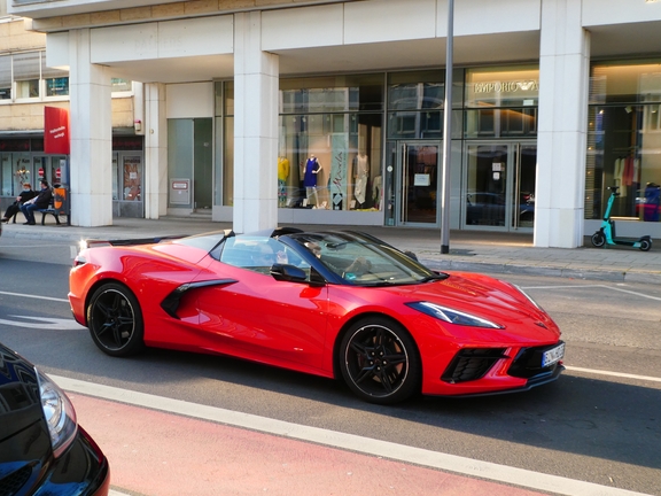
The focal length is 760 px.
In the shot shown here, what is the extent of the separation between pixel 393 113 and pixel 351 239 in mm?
17487

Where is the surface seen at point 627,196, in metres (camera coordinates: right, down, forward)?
(8.09, -1.39, 20.67)

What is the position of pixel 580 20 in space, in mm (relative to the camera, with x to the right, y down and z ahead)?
(5400, -4928, 16405)

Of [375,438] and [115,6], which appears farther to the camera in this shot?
[115,6]

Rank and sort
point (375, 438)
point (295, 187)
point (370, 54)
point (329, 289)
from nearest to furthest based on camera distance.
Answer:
point (375, 438), point (329, 289), point (370, 54), point (295, 187)

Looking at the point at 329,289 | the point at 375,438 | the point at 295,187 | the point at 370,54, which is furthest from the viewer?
the point at 295,187

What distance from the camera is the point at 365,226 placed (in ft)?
77.6

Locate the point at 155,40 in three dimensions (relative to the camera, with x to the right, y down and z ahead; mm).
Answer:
(-4891, -5789, 21264)

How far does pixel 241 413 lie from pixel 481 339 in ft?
5.69

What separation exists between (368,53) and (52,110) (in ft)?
32.5

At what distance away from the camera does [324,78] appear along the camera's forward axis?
24595 millimetres

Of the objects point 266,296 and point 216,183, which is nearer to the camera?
point 266,296

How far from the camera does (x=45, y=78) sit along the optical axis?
29.8 metres

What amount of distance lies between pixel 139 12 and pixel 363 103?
732cm

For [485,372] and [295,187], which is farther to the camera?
[295,187]

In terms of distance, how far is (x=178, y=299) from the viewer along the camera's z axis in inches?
253

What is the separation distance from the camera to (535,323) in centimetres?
559

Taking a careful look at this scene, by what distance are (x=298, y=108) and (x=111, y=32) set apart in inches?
254

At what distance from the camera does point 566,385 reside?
6.12 metres

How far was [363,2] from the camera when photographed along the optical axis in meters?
18.3

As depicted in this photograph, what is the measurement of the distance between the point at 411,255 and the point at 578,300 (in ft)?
14.8

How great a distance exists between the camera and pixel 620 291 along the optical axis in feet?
38.3

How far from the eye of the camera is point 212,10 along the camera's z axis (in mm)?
19925
